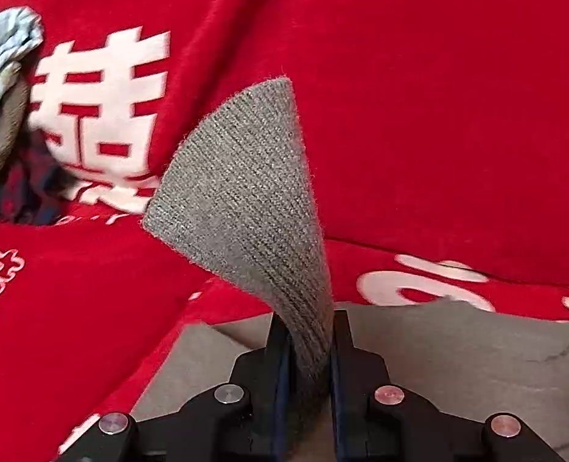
Pixel column 312, row 118 is how far from the camera?
Answer:
~34.7 centimeters.
Which of pixel column 115, row 143 and pixel column 265, row 30 is at the front, depth-wise?
Answer:
Pixel column 265, row 30.
How far away from the viewer does pixel column 277, row 382 sit?
Answer:
~8.2 centimeters.
Does pixel column 164, row 6 fall at a range of less than 70 centimeters from the camera? Return a boolean.
Answer:
True
Which is the far one, pixel column 85, row 54 or pixel column 465, row 340?
Answer:
Pixel column 85, row 54.
How far is pixel column 465, row 340 located from pixel column 312, row 118?
Answer:
~24.8 centimeters.
